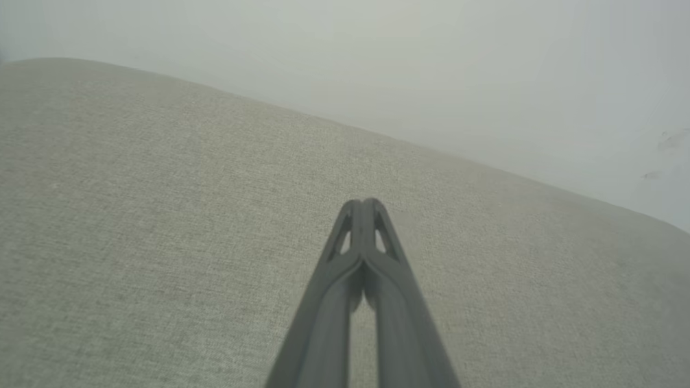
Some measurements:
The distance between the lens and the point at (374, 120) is 67.2 centimeters.
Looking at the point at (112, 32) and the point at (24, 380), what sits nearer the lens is the point at (24, 380).
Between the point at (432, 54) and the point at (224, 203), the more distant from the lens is the point at (432, 54).
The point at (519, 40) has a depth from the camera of 57.3 centimeters.
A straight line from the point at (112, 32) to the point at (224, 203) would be 56.2 centimeters long.
